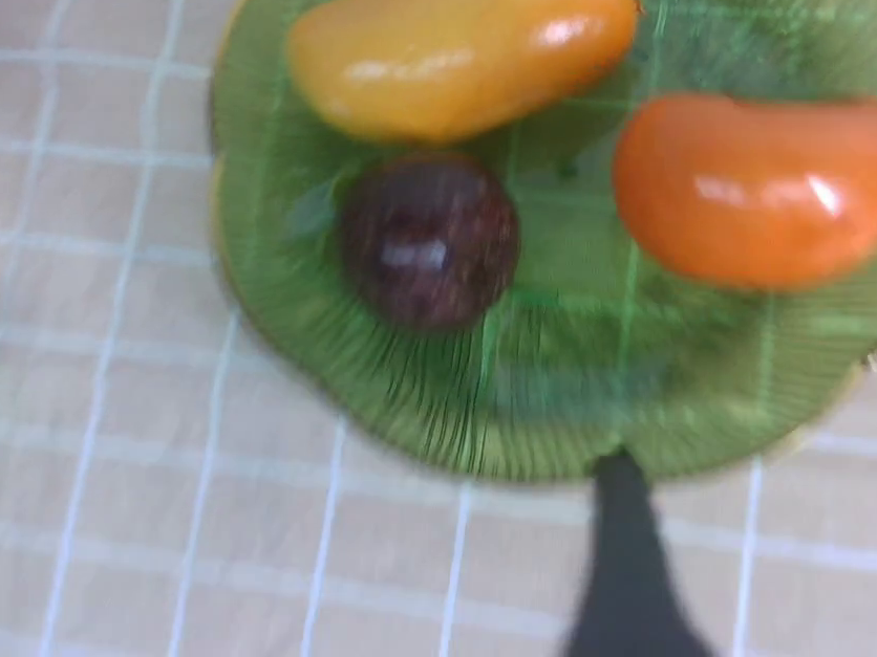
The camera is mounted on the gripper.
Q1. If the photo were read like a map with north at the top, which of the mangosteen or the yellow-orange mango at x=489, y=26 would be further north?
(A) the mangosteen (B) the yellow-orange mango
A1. (B) the yellow-orange mango

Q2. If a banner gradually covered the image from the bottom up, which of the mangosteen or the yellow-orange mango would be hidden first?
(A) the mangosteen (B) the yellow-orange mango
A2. (A) the mangosteen

